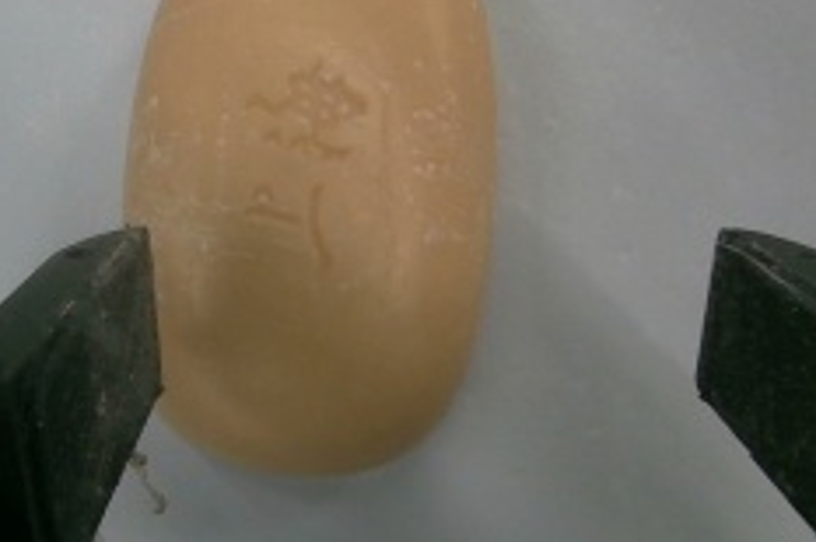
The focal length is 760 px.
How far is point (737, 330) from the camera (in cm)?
8.7
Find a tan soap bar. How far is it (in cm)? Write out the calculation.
Location: (313, 138)
Edges: (127, 185), (492, 185)
Size in pixels = 492 - 127 = 365 px
Real size ≈ 5.4 cm
Distance from the camera = focal length * real size / size in pixels = 760 * 5.4 / 365 = 11.2 cm
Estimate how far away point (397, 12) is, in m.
0.11
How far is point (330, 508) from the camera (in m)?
0.13
